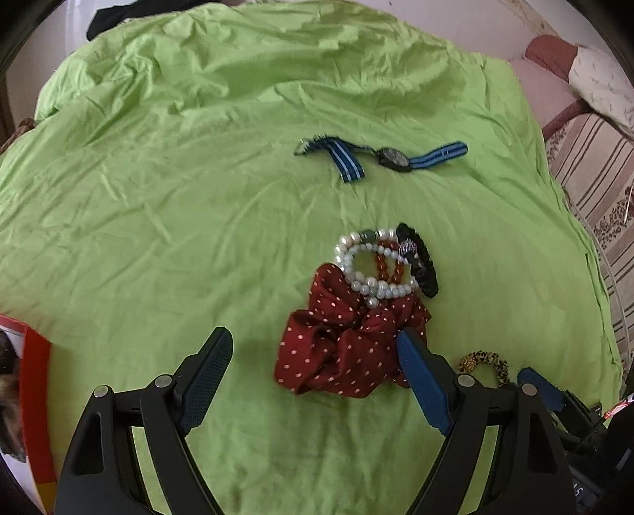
Let me know the depth of pixel (140, 308). (in centimetres) Reply in plain English.
Answer: Roughly 12.3 cm.
Could you figure out which of the red dotted scrunchie located at (340, 349) and the green bedsheet located at (158, 197) is farther away? Reply in plain English.
Answer: The green bedsheet lies farther out.
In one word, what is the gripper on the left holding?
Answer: Nothing
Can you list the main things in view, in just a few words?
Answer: Watch, bracelets, scrunchie, patterned hair tie, green sheet, grippers
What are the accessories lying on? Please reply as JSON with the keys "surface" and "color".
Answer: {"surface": "fabric sheet", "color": "green"}
Report the depth value at pixel (290, 166). (in centimetres) Reply in plain English.
Answer: The camera is 21.2 cm from pixel (290, 166).
